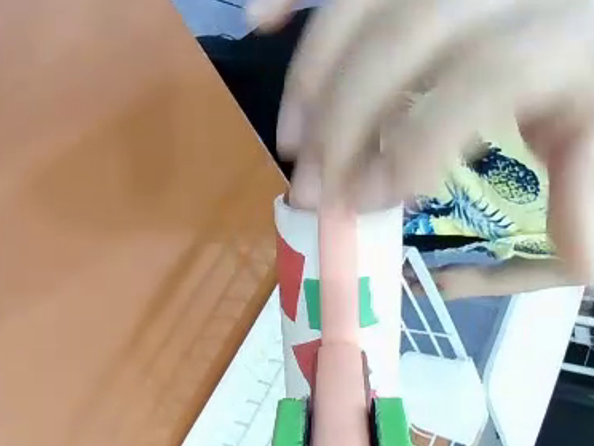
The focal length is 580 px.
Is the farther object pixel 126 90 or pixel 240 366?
pixel 240 366

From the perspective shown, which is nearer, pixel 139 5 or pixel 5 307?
pixel 5 307

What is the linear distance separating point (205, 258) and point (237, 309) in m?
0.072

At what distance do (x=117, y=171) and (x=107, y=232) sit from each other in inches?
1.96

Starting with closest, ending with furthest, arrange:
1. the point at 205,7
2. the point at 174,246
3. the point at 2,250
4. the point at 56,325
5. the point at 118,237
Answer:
the point at 2,250
the point at 56,325
the point at 118,237
the point at 174,246
the point at 205,7

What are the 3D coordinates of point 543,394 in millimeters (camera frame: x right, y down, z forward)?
(700, 478, 1491)

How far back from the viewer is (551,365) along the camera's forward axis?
1.513 metres

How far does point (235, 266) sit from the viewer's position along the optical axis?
57.4 centimetres

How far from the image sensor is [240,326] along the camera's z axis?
0.586m

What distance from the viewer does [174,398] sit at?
52.1 cm

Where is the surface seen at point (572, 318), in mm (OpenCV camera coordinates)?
(868, 291, 1668)

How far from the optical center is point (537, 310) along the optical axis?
1.315 metres

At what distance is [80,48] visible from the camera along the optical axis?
420mm

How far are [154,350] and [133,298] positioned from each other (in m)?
0.055

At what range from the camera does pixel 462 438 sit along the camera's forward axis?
756 mm

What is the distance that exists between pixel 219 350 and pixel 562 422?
5.314 m

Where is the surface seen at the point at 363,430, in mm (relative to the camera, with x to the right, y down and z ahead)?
(16, 50, 133)

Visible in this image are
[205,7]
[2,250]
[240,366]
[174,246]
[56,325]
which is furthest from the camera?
[205,7]

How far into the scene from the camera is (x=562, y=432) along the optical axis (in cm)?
478.6

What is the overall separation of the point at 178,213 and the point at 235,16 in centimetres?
132.9

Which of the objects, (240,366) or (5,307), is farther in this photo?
(240,366)

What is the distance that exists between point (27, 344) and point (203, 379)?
0.196 metres

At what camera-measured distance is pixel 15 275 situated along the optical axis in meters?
0.394
